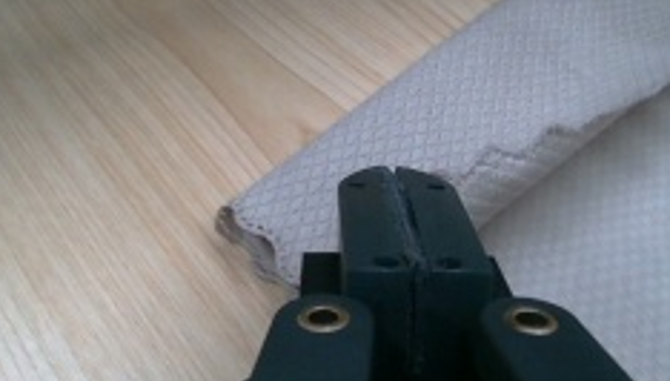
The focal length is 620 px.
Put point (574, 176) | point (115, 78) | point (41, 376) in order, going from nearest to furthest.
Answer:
point (41, 376)
point (574, 176)
point (115, 78)

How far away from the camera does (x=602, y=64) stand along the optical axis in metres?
0.16

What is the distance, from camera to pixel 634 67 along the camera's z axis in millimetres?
165

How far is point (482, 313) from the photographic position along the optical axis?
0.07 m

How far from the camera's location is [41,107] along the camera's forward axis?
166 millimetres

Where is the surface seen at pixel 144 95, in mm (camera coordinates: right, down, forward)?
(-51, -25, 168)

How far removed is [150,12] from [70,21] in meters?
0.02

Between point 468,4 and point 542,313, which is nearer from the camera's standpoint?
point 542,313

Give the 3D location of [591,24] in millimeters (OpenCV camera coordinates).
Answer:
(71, -46, 172)

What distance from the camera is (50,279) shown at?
13.6 cm

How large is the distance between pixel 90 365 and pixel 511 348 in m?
0.09

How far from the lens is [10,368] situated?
4.89 inches

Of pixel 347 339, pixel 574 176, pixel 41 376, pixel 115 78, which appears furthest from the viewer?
pixel 115 78

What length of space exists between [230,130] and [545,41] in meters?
0.09

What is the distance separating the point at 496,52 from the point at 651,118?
43mm

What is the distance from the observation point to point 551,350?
66mm

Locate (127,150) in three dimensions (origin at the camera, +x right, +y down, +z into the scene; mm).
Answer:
(-52, -10, 157)

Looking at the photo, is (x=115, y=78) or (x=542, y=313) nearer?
(x=542, y=313)

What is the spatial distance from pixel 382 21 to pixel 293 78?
0.03 m

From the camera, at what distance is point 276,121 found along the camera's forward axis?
162 mm

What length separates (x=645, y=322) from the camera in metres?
0.13

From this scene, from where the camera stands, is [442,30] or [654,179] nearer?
[654,179]
